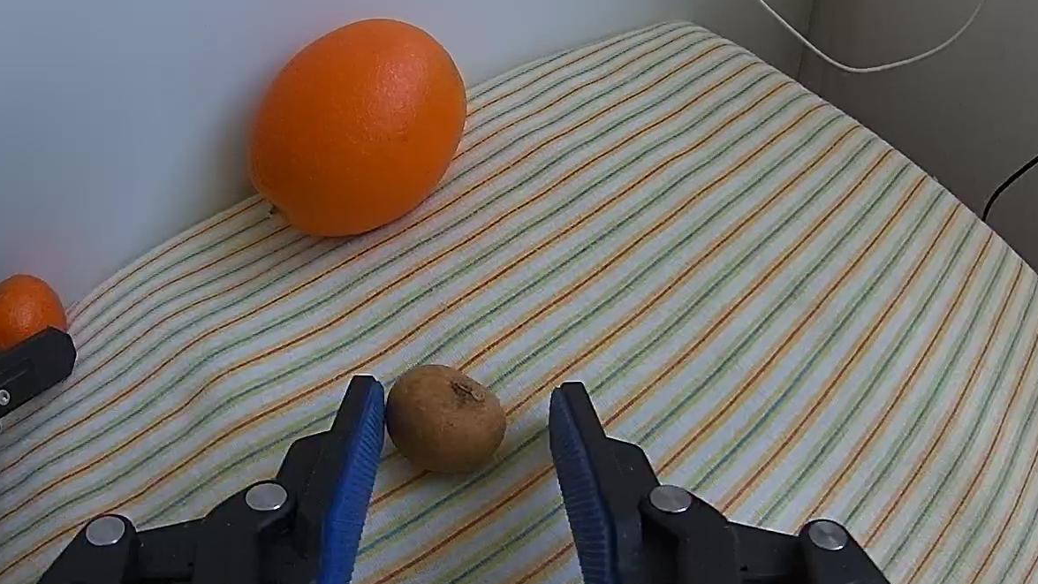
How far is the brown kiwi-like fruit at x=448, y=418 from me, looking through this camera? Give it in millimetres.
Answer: approximately 114 millimetres
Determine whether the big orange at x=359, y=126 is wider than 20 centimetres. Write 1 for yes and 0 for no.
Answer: 0
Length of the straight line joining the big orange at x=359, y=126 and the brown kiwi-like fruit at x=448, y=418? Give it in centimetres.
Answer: approximately 8.2 centimetres
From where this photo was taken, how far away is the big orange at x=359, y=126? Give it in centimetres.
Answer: approximately 14.7 centimetres
